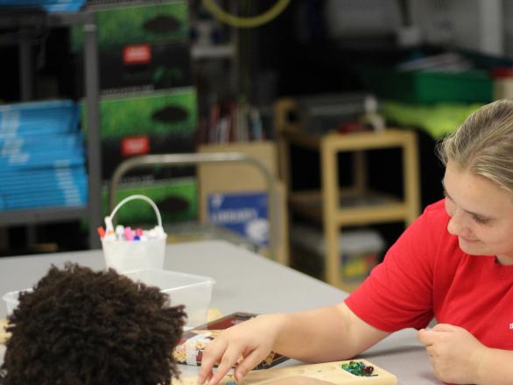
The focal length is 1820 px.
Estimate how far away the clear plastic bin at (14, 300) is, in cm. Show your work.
Edge pixels: (29, 288), (6, 315)
Actual size ~ 6.1 cm
Size in the image = sqrt((29 - 6)**2 + (315 - 288)**2) = 35 px
Depth = focal length * actual size / size in the image = 1820 * 6.1 / 35 = 317.2 cm
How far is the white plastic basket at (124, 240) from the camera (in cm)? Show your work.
Edge pixels: (134, 194), (133, 272)
Actual size ~ 14.5 cm
Size in the image = sqrt((134 - 133)**2 + (272 - 194)**2) = 78 px
Depth = focal length * actual size / size in the image = 1820 * 14.5 / 78 = 338.3 cm
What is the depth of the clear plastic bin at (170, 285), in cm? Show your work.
Edge pixels: (125, 274), (213, 289)
Actual size ~ 16.0 cm
Size in the image = sqrt((213 - 125)**2 + (289 - 274)**2) = 89 px
Depth = focal length * actual size / size in the image = 1820 * 16.0 / 89 = 327.2 cm
